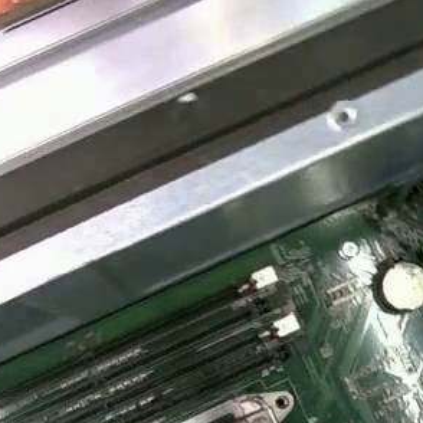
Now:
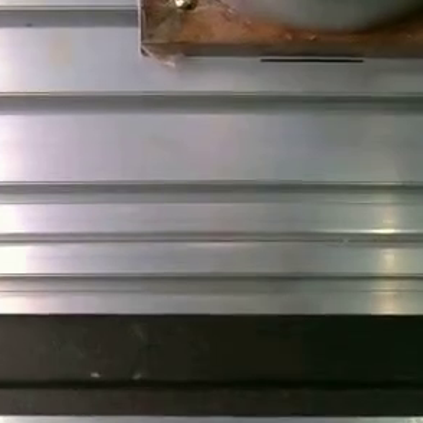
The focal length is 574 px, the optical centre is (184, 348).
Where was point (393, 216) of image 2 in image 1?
hidden
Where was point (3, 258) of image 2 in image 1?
out of view
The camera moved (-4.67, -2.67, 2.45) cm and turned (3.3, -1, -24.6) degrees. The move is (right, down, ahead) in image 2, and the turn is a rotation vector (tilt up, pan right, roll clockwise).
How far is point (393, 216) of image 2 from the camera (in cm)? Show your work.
Match in image 1: hidden, so can't triangulate
Estimated depth ≈ 25.0 cm
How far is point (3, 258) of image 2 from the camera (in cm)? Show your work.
Match in image 1: out of view, so can't triangulate
Estimated depth ≈ 24.8 cm
